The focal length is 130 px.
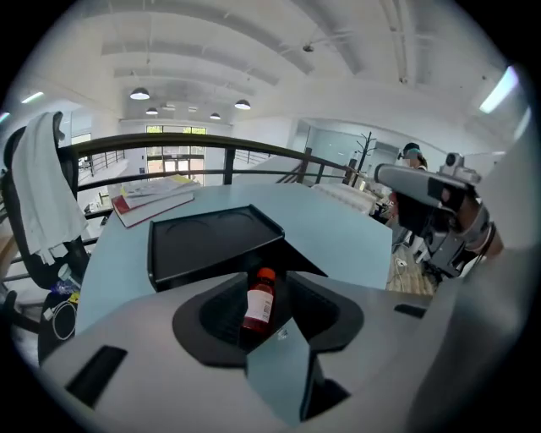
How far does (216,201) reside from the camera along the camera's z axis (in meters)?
0.52

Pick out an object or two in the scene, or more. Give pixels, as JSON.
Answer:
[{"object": "bottle", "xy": [259, 304]}]

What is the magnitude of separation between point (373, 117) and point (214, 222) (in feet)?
14.10

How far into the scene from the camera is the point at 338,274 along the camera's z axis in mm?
283

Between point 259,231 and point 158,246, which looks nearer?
point 158,246

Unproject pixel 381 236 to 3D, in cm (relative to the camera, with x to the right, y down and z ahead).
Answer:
(53.8, 11.0, 49.1)

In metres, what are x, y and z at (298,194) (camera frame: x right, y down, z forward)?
(0.187, -0.120, 0.800)

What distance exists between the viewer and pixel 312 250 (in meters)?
0.35

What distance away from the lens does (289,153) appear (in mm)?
1154

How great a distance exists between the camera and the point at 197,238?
0.681ft

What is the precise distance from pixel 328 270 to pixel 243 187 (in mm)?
633

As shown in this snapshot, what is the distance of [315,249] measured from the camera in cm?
35.9

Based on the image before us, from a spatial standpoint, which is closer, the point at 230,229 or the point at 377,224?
the point at 230,229

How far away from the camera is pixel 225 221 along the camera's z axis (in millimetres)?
267

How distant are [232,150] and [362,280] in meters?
0.97

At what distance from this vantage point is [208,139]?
2.149 ft

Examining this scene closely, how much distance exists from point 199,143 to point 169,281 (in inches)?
30.14

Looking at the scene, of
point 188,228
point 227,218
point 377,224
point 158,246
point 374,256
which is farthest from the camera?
point 377,224
